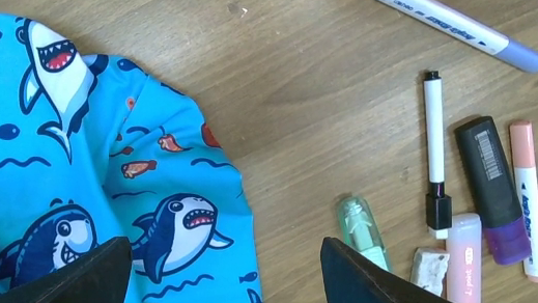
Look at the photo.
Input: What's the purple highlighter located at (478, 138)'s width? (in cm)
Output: Around 2.7cm
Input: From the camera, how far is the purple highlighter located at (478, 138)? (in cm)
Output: Around 25.8cm
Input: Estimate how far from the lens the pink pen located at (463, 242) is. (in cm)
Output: Around 27.8cm
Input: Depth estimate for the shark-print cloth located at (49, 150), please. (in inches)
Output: Around 8.5in
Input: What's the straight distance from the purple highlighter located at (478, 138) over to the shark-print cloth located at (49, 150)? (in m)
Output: Around 0.258m
